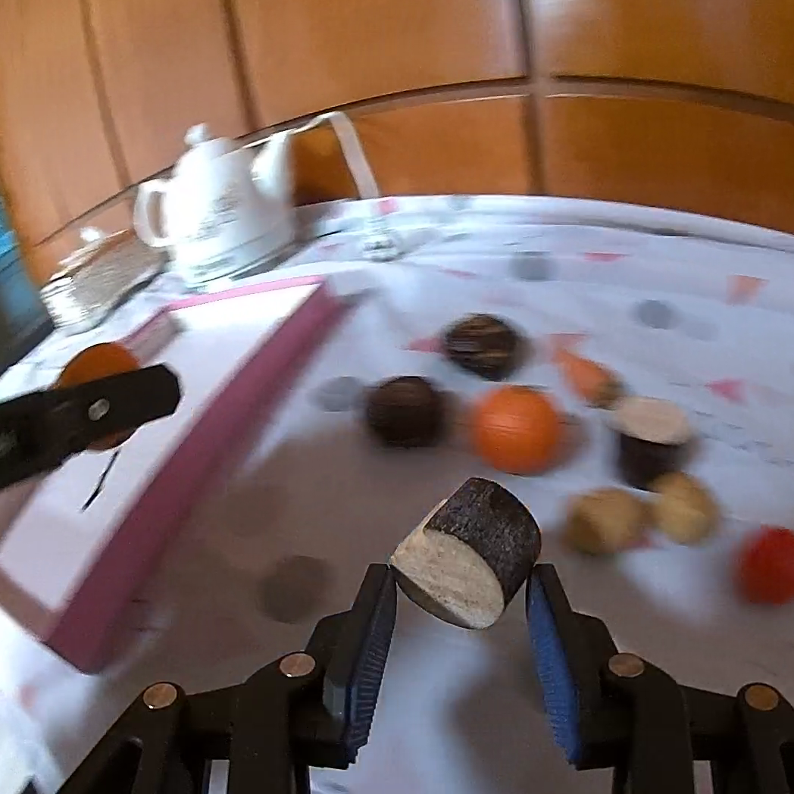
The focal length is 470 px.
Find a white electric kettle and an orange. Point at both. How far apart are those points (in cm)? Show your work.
White electric kettle: at (223, 225), depth ≈ 40.8 cm
Orange: at (517, 426), depth ≈ 18.7 cm
Difference across the image ≈ 35.6 cm
Depth difference = 40.8 - 18.7 = 22.1 cm
Total distance = √(difference across the image² + depth difference²) = √(35.6² + 22.1²) = 41.9 cm
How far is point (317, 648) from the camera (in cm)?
8.3
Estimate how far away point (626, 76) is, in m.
0.316
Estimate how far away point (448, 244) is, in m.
0.422
